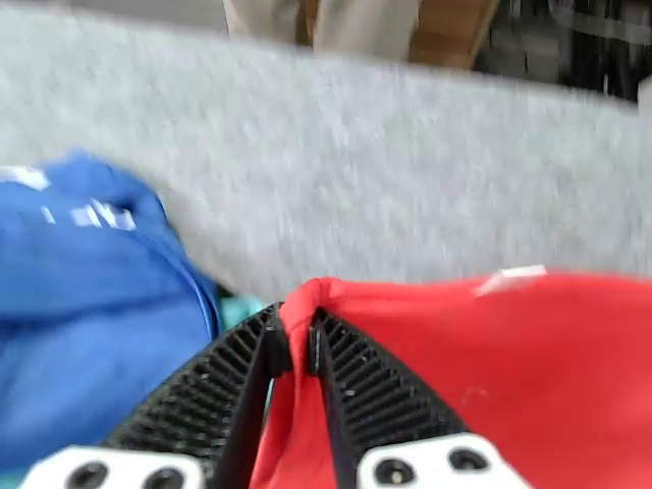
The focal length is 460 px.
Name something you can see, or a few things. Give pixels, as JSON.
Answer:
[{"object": "blue shirt", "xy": [92, 307]}]

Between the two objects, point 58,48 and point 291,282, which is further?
point 58,48

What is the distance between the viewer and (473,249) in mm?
255

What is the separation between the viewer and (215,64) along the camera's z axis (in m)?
0.33

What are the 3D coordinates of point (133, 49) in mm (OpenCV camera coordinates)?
(-133, -141, 345)

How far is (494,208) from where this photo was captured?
265mm

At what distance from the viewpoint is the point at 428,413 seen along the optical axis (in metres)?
0.09

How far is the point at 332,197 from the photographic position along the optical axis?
0.905ft

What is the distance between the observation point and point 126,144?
30.6 cm

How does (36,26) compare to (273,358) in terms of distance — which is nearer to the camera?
(273,358)

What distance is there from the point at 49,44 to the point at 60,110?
0.07 meters

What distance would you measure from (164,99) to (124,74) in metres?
0.04

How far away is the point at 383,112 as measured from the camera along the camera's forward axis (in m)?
0.30

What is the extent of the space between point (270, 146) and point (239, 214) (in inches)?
2.04

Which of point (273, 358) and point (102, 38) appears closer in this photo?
point (273, 358)

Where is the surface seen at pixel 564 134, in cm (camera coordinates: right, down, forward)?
(15.3, -6.3, 28.4)

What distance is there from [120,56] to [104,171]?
12.1cm

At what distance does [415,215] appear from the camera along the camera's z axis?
267 mm
